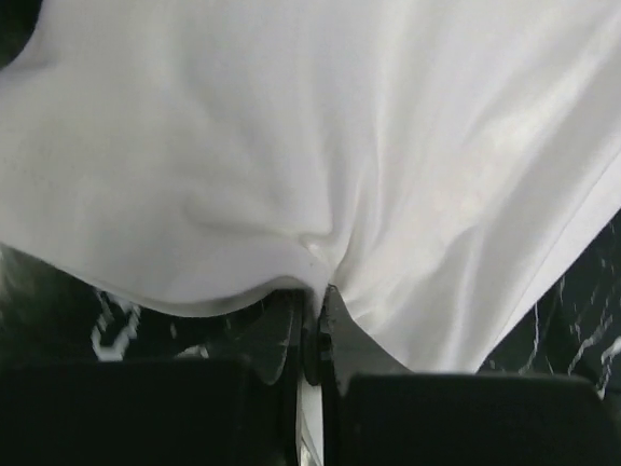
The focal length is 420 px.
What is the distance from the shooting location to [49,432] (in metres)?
0.030

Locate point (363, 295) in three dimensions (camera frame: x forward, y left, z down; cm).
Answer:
(16.2, -2.1, 2.4)

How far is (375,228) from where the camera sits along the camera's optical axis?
15.6 cm

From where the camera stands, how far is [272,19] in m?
0.128

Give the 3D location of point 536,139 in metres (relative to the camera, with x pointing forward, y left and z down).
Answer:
(0.179, -0.097, -0.040)

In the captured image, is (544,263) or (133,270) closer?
(133,270)

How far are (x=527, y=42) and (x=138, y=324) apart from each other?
0.178 m

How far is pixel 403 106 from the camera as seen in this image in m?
0.152

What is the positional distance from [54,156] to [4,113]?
14 mm

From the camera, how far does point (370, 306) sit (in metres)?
0.164

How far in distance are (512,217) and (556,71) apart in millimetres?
63

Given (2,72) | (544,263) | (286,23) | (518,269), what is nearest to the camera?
(2,72)

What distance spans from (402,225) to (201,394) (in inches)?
5.22

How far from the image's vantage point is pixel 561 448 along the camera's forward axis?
29 mm

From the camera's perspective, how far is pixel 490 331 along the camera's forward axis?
184mm

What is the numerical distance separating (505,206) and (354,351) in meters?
0.125

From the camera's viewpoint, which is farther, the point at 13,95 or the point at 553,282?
the point at 553,282

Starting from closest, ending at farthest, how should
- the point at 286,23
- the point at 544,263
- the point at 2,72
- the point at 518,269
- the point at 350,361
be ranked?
the point at 350,361, the point at 2,72, the point at 286,23, the point at 518,269, the point at 544,263

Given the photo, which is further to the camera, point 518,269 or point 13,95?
point 518,269

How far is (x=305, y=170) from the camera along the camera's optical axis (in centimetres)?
14.1

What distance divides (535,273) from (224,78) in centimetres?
15.8

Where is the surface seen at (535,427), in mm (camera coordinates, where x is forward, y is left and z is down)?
(30, -17, 14)

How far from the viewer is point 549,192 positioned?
0.185 metres
